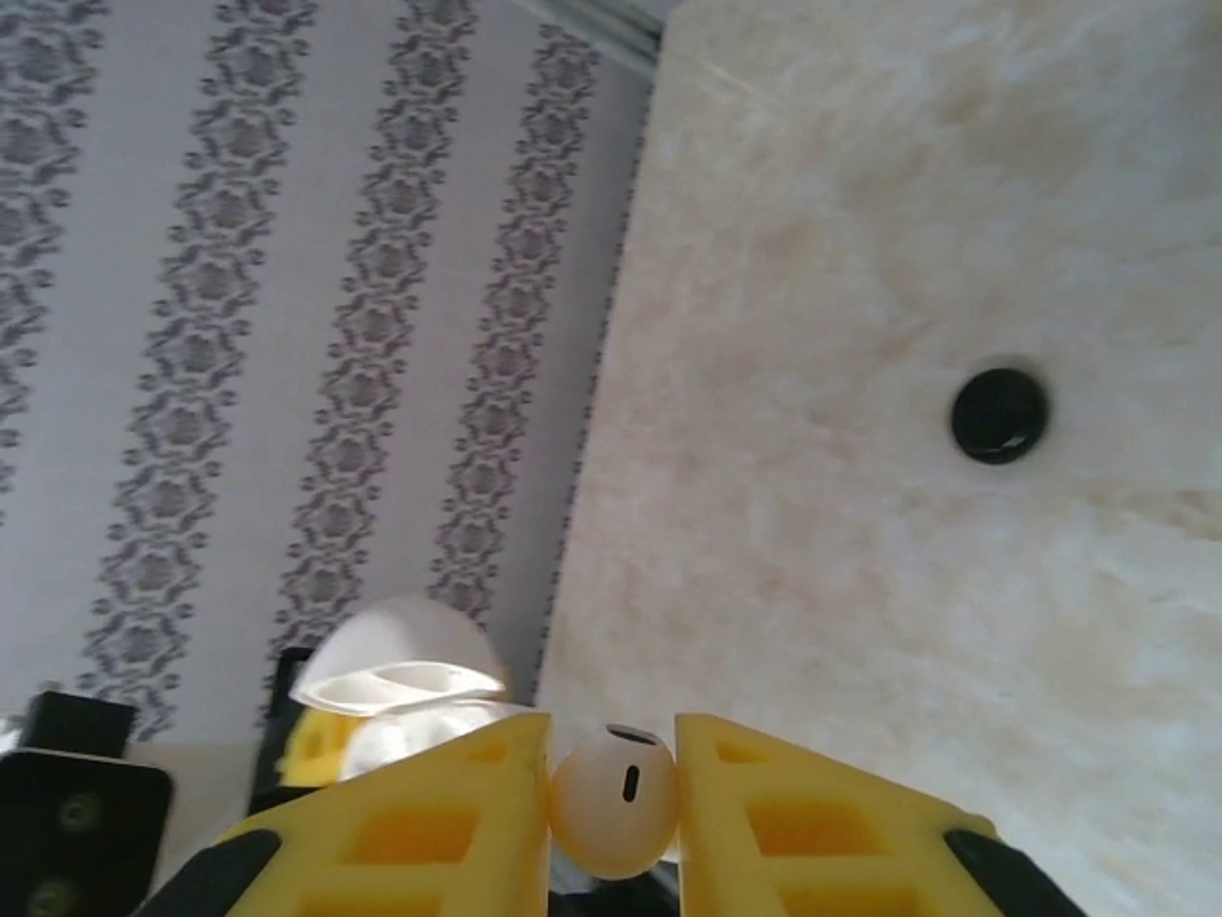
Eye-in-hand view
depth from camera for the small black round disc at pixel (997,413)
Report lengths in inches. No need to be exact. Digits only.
15

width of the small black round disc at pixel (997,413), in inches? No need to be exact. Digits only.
2

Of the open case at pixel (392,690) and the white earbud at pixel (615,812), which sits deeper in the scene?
open case

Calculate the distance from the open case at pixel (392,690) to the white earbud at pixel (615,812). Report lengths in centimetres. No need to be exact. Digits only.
6

